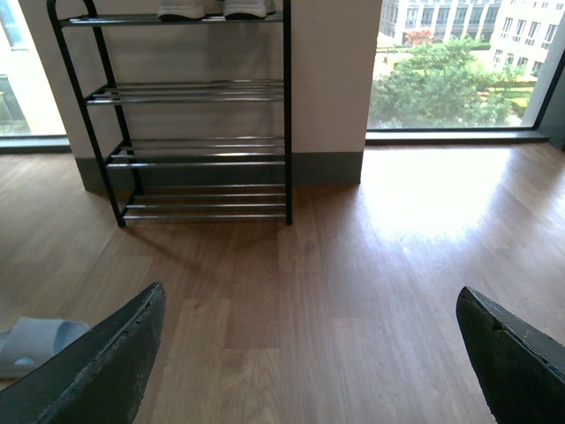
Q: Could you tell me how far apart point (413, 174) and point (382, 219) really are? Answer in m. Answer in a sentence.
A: The Euclidean distance from point (413, 174) to point (382, 219) measures 0.377m.
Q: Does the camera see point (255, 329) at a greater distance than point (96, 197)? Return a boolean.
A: False
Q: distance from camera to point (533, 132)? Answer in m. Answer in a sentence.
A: Point (533, 132) sits 1.596m from the camera.
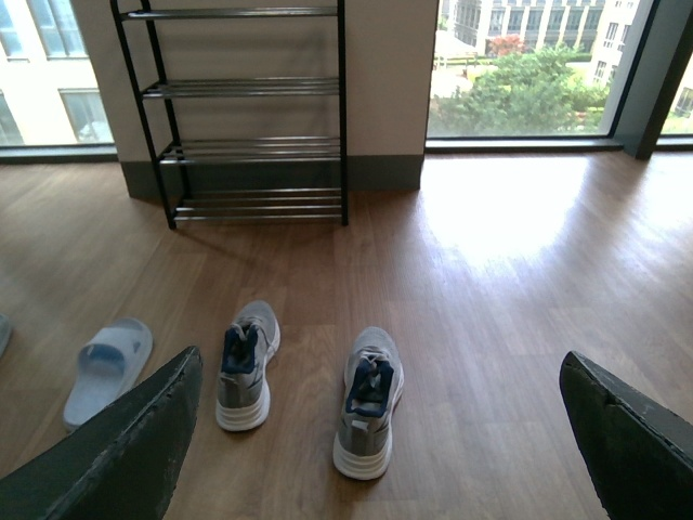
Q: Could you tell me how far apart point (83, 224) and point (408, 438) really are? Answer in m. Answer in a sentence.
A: The Euclidean distance from point (83, 224) to point (408, 438) measures 1.119m.
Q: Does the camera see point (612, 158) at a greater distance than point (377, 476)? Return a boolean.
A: True
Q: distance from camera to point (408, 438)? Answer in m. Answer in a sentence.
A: Point (408, 438) sits 0.674m from the camera.
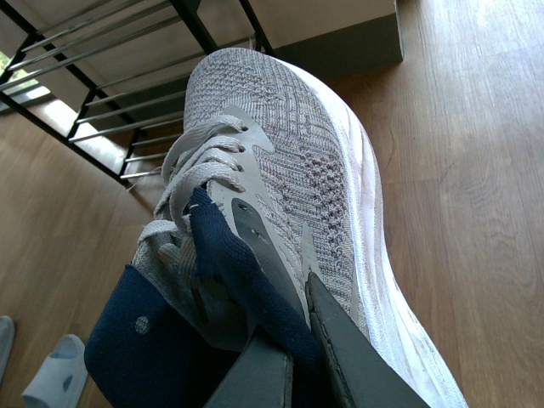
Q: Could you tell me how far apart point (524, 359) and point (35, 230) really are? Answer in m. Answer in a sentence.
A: The Euclidean distance from point (524, 359) to point (35, 230) measures 1.356m.
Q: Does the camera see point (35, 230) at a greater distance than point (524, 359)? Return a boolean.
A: True
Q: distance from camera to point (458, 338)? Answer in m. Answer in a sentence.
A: Point (458, 338) sits 0.490m from the camera.
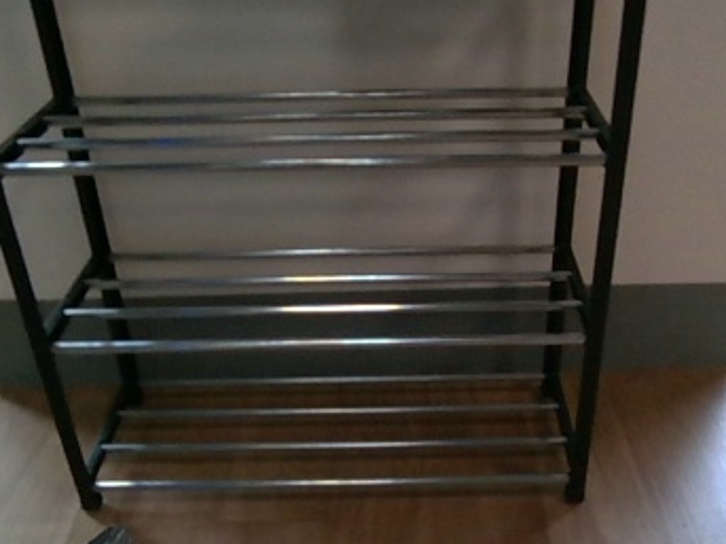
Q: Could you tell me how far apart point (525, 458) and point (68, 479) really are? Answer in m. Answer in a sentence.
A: The Euclidean distance from point (525, 458) to point (68, 479) measures 0.494m.
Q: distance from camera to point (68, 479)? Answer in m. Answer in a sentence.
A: Point (68, 479) sits 0.912m from the camera.
